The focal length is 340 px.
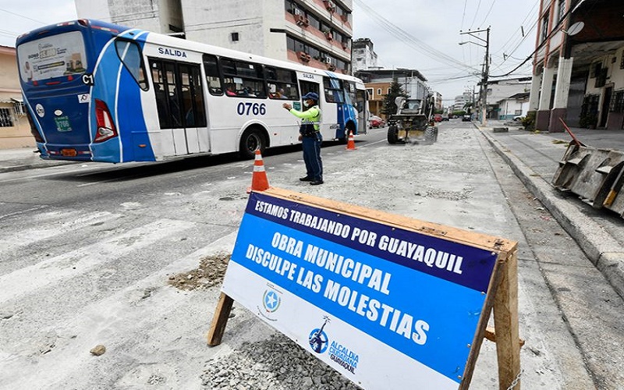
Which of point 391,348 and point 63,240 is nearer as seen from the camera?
point 391,348

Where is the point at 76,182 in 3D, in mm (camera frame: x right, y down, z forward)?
(-5371, -276, 7770)

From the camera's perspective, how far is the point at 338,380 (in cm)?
188

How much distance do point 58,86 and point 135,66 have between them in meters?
1.67

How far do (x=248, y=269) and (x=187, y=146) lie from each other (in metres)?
7.68

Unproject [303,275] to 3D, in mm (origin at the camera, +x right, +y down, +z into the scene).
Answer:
(-45, 446, 1880)

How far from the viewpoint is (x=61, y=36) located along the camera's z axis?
7242 mm

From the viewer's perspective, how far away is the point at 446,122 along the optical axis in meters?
62.4

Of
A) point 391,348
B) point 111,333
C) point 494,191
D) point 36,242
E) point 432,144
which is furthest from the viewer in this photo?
point 432,144

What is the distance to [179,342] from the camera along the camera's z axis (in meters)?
2.25

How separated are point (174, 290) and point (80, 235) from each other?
221 centimetres

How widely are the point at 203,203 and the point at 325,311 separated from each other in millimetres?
4453

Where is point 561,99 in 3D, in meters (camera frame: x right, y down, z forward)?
(13.40, -5.14, 18.30)

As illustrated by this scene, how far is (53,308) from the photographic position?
267 centimetres

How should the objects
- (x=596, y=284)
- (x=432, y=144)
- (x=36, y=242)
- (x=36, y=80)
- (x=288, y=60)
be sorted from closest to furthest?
(x=596, y=284)
(x=36, y=242)
(x=36, y=80)
(x=432, y=144)
(x=288, y=60)

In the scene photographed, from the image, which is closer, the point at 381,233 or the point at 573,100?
the point at 381,233

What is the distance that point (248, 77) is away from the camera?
35.2 feet

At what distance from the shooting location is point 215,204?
5617 mm

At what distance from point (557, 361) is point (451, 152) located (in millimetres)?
11912

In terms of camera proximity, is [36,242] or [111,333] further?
[36,242]

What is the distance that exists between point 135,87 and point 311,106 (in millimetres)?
4113

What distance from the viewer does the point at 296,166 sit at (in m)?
9.77

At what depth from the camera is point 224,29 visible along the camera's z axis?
3019 cm
